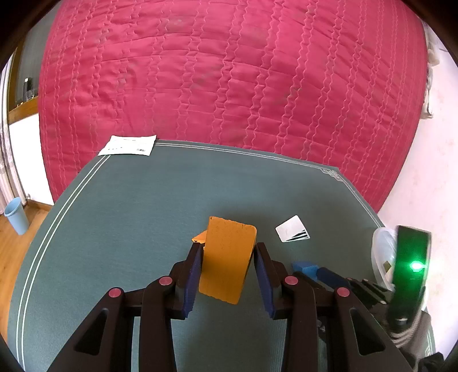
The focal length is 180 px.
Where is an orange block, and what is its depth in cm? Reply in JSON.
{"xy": [229, 242], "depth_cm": 10.4}
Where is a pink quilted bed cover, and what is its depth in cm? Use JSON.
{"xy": [323, 81], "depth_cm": 38.9}
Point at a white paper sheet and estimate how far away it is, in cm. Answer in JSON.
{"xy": [118, 145], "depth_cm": 38.7}
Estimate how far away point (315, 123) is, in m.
0.479
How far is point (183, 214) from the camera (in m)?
0.265
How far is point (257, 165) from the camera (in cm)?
44.3
